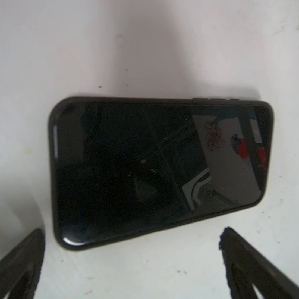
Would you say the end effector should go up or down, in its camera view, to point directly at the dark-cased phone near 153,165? Up.
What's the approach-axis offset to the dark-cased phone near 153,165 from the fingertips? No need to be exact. About 2 centimeters.
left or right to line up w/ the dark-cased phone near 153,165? Should be right.
